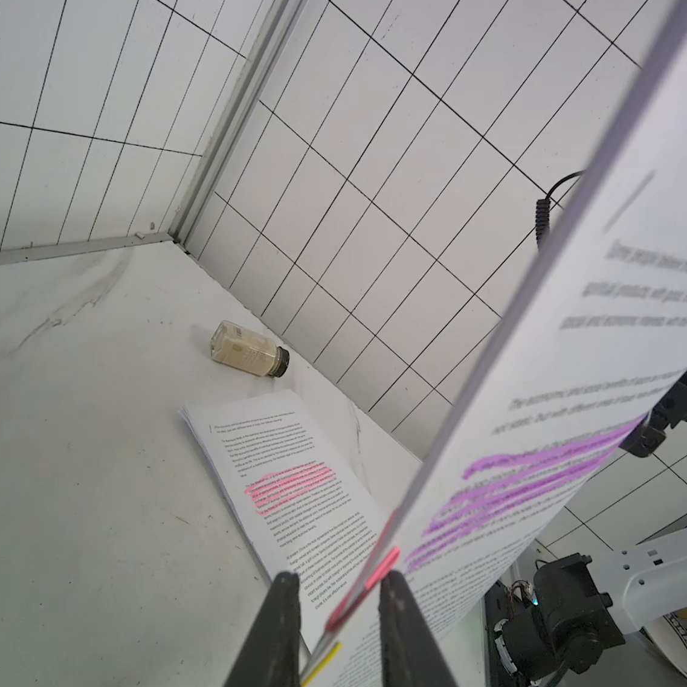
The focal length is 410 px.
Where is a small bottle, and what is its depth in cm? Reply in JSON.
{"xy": [251, 348], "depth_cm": 56.7}
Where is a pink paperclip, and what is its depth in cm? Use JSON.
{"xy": [385, 564], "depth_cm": 9.2}
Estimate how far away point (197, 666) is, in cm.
30.3
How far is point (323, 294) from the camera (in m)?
0.74
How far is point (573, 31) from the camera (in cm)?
53.7
